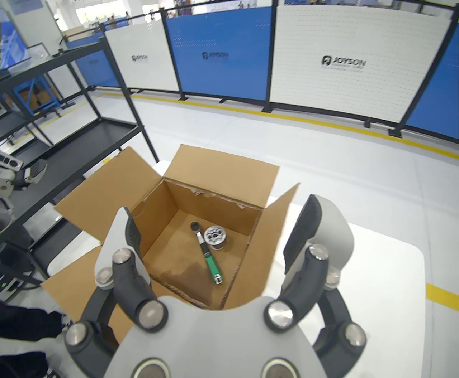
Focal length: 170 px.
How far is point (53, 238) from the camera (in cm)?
86.4
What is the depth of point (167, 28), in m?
2.034
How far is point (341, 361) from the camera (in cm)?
5.8
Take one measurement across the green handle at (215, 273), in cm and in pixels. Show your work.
True span ~ 7.0 cm
Endpoints: (208, 257), (220, 283)
Apparent span = sqrt((220 - 208)**2 + (283 - 257)**2) = 29 px
